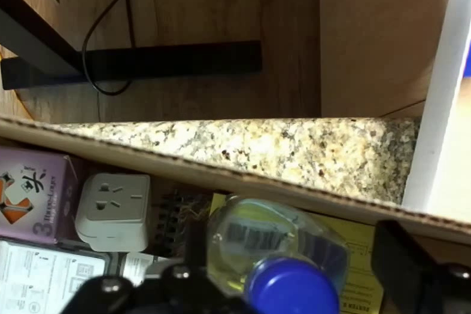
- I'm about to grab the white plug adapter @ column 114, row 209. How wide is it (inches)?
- 2.0 inches wide.
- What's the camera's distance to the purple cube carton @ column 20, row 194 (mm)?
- 296 millimeters, roughly.
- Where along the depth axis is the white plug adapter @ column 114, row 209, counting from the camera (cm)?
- Maybe 31.0 centimeters.
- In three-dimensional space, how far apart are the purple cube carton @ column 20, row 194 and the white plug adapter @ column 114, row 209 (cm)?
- Straight line: 6.3 centimeters.
